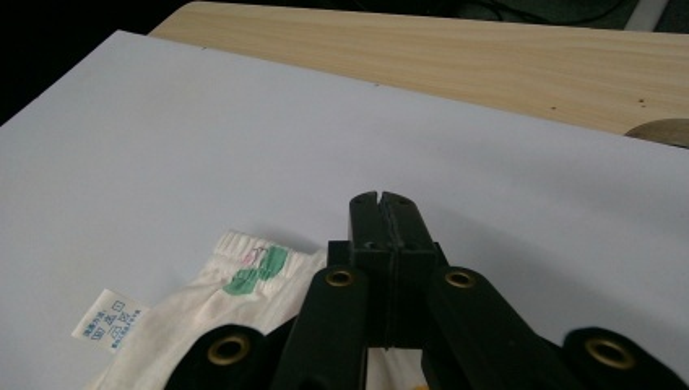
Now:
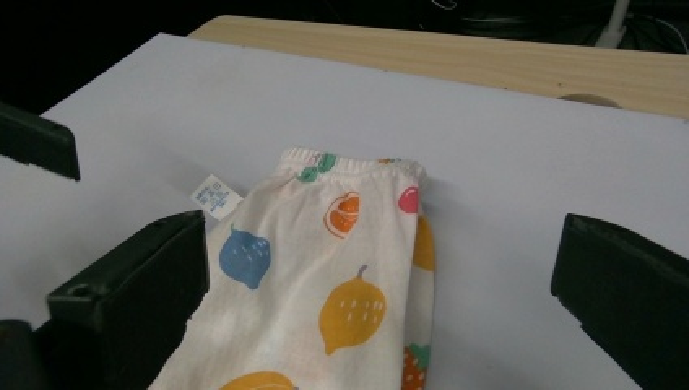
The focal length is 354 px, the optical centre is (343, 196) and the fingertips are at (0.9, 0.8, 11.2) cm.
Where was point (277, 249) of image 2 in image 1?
out of view
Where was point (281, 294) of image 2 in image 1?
out of view
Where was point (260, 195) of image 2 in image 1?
[159, 323]
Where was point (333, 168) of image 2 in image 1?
[283, 271]
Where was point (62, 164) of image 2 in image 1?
out of view
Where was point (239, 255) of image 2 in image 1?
out of view
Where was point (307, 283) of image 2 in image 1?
out of view
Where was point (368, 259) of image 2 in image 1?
out of view
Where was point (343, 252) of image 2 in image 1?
out of view
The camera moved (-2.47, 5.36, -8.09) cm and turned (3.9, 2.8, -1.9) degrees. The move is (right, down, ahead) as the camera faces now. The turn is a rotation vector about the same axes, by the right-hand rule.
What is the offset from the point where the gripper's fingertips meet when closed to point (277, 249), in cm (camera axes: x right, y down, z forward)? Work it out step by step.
Match in image 1: out of view, so can't triangulate
Depth by eye ≈ 18.9 cm
Right of the camera = (x − centre x) × depth / focal length = (277 − 343) × 18.9 / 354 = -3.5 cm
Down from the camera = (y − centre y) × depth / focal length = (249 − 196) × 18.9 / 354 = 2.8 cm
Offset = (right, down, depth) − fingertips = (-3.5, 2.8, 18.9) − (0.9, 0.8, 11.2) = (-4.4, 2.0, 7.7) cm
Would the fingertips close on that exact spot? no
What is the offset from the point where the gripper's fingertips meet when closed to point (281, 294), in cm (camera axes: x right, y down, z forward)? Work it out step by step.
Match in image 1: out of view, so can't triangulate
Depth by eye ≈ 18.0 cm
Right of the camera = (x − centre x) × depth / focal length = (281 − 343) × 18.0 / 354 = -3.2 cm
Down from the camera = (y − centre y) × depth / focal length = (294 − 196) × 18.0 / 354 = 5.0 cm
Offset = (right, down, depth) − fingertips = (-3.2, 5.0, 18.0) − (0.9, 0.8, 11.2) = (-4.1, 4.2, 6.8) cm
Would the fingertips close on that exact spot? no
